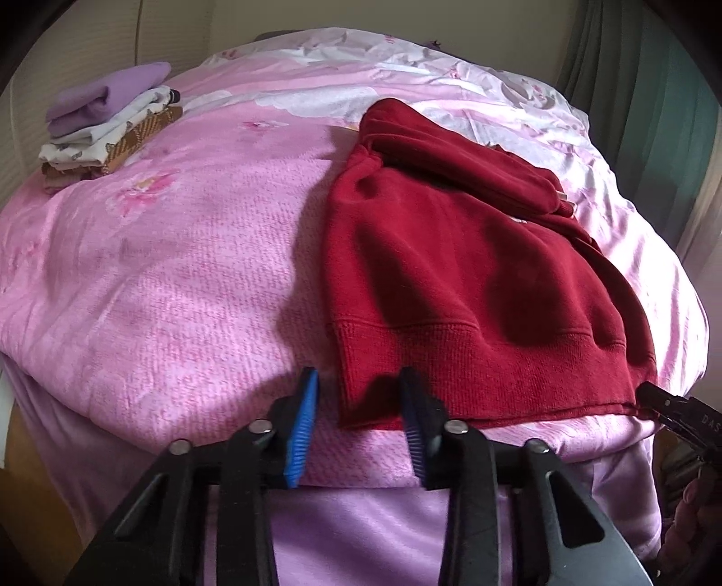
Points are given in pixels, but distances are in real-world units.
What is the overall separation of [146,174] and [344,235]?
212mm

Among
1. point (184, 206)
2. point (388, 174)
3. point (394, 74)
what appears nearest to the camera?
point (184, 206)

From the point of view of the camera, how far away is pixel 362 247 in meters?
0.143

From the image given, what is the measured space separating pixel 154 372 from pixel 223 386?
38mm

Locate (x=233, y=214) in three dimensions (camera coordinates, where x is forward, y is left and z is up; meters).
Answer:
(0.158, 0.078, 0.057)

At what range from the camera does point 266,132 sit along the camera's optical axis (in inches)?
11.22

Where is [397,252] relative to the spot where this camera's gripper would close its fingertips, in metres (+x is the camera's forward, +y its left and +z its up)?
(0.008, -0.021, 0.061)

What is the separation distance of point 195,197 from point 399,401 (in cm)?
18.6

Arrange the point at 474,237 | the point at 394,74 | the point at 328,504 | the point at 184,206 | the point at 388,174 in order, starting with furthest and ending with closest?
the point at 394,74
the point at 388,174
the point at 474,237
the point at 184,206
the point at 328,504

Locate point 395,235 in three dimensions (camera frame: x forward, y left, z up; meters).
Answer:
(0.147, -0.021, 0.037)

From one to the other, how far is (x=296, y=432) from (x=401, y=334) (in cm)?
6.4

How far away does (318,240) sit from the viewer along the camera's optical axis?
0.159 m

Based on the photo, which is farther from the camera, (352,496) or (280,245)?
(280,245)

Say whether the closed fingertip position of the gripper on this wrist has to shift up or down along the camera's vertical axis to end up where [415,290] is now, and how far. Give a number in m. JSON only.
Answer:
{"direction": "up", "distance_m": 0.041}

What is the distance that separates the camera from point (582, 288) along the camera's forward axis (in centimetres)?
18.0

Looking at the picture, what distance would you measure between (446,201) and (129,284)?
25.2 cm

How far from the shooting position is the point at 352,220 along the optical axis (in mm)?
153

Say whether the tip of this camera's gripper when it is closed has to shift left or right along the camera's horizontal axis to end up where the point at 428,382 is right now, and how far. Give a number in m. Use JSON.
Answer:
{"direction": "right", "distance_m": 0.030}

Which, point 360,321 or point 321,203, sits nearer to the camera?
point 360,321

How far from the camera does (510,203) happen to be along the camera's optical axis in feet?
0.817

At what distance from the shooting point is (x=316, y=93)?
1.238 feet

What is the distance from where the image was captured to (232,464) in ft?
0.195

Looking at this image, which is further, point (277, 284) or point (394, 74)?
point (394, 74)

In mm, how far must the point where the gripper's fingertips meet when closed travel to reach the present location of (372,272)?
51

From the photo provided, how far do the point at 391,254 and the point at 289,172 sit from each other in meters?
0.125

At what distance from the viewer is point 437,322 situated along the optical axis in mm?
119

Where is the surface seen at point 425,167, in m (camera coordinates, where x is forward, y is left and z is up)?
(0.241, -0.067, 0.132)
